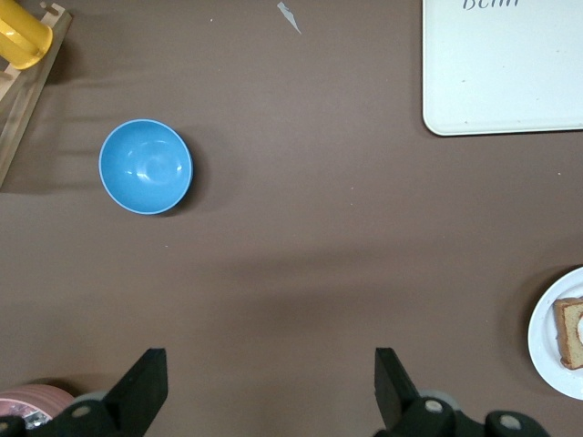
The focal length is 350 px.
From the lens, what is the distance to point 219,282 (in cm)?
56.9

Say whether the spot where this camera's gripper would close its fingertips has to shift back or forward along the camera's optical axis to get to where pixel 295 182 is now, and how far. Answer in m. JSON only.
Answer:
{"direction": "forward", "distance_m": 0.382}

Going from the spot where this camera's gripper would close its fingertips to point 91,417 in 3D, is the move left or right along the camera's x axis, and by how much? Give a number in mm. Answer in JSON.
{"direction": "left", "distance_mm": 48}

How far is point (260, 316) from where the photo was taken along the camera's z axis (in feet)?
1.882

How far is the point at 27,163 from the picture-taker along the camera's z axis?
0.555 metres

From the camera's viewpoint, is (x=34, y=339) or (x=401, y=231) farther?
(x=34, y=339)

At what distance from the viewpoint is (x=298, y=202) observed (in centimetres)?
54.9

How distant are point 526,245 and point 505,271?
0.053 meters

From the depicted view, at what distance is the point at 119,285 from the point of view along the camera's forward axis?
22.63 inches

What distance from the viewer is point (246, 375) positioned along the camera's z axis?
587 millimetres

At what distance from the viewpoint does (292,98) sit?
0.531 meters

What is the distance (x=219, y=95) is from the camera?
0.533 meters

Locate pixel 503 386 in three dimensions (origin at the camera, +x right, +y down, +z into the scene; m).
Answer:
(0.345, 0.271, 0.577)

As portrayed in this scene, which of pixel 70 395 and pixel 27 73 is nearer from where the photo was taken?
pixel 27 73

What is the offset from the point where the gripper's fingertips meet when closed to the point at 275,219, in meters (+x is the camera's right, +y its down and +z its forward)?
(-0.019, -0.067, 0.390)

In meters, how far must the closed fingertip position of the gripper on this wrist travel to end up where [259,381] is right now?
0.473

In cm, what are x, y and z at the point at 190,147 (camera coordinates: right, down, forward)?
(-16.0, -11.7, 54.4)

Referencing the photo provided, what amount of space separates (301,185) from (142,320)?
343 mm

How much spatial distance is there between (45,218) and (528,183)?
764mm

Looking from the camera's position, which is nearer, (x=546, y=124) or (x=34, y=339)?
(x=546, y=124)

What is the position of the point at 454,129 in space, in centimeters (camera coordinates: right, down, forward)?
(23.9, -13.9, 52.6)

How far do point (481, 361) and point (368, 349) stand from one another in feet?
0.611

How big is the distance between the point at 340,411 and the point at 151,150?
521mm

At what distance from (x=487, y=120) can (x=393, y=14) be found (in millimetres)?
211

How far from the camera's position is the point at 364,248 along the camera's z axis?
1.821 feet
